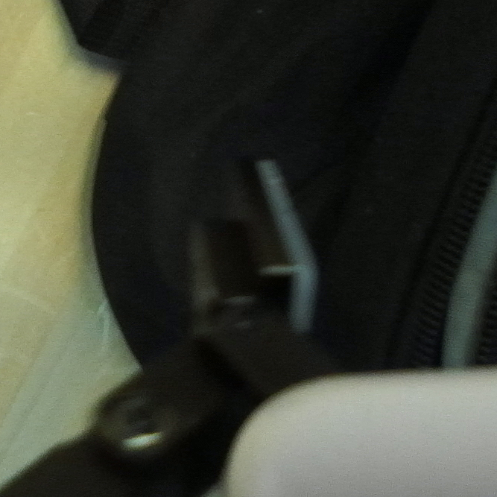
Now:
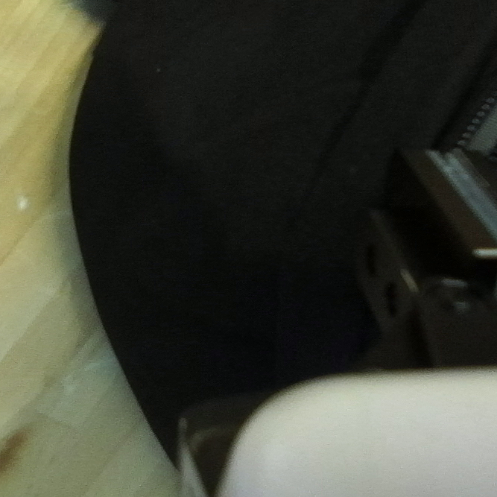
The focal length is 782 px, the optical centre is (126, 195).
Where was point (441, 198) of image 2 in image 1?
on the gripper
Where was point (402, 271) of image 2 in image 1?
on the gripper
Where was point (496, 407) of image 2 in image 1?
on the gripper
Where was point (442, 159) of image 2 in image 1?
moved
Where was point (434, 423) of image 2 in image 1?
on the gripper
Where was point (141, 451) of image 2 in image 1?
out of view
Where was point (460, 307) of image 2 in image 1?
on the gripper
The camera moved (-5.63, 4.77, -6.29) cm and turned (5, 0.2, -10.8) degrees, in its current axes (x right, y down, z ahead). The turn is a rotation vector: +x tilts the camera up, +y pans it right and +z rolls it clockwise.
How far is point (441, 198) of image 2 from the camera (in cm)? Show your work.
Match in image 1: it moves with the camera, so can't triangulate
Depth ~ 14.7 cm
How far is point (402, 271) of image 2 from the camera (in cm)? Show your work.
Match in image 1: it moves with the camera, so can't triangulate
Depth ~ 13.7 cm
